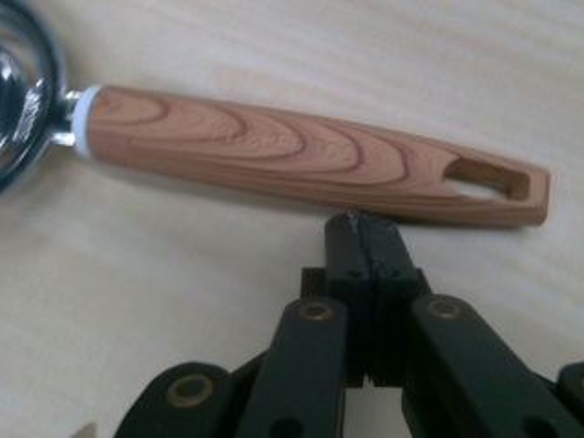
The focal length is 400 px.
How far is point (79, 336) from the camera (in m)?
0.12
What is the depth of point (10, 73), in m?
0.12
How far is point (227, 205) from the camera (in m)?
0.13
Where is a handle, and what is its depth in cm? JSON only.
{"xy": [296, 156], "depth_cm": 11.6}
